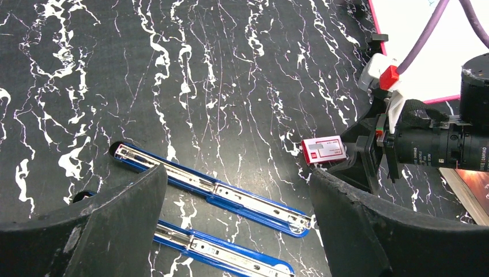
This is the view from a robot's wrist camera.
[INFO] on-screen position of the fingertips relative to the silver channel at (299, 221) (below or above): above
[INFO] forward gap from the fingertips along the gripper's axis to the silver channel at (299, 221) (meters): 0.050
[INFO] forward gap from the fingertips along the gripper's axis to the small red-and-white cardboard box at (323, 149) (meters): 0.167
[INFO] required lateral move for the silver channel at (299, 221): right
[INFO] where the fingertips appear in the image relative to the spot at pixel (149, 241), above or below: above
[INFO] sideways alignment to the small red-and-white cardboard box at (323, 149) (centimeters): right by 13.8
